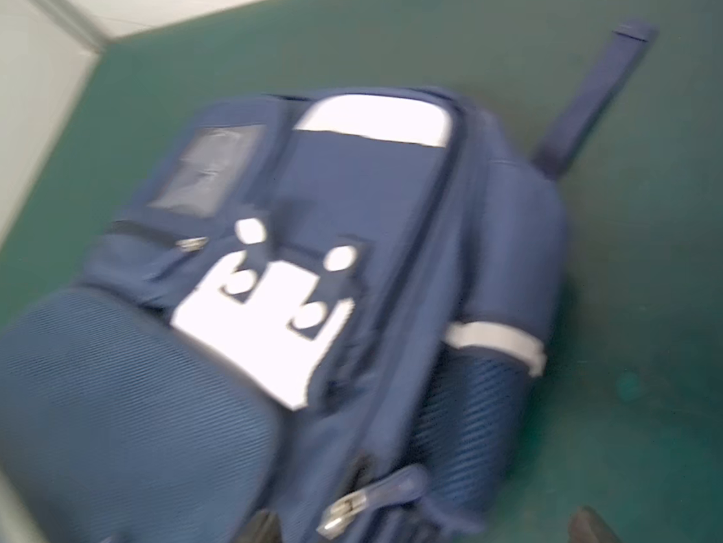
Input: If one sentence says the short navy webbing strap at (x=631, y=37) is not left of centre and another says the short navy webbing strap at (x=631, y=37) is not right of centre, which sentence is correct, the second or the first?
Output: The first.
Input: Were the short navy webbing strap at (x=631, y=37) dragged directly away from the gripper, would it drift left or right in this view?
Output: Right.
